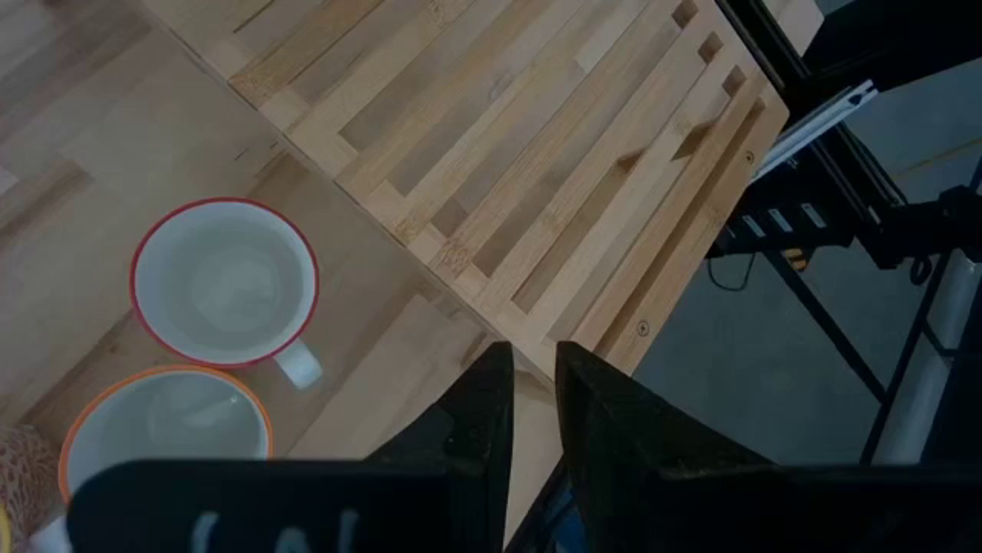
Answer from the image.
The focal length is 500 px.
(1) Would reaching the orange-rimmed mug @ column 166, row 435 require the gripper fingertips to move farther than 0.7 m in a straight line? Format: JSON
Solution: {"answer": false}
(2) Looking at this image, if the gripper moves 0.09 m forward, will the fingertips travel beyond the red-rimmed mug @ column 226, row 283? Format: JSON
Solution: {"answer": false}
(3) If we moved the red-rimmed mug @ column 226, row 283 instead of the camera, which way sideways would it need to go to be horizontally centred in the photo? Format: JSON
Solution: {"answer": "right"}
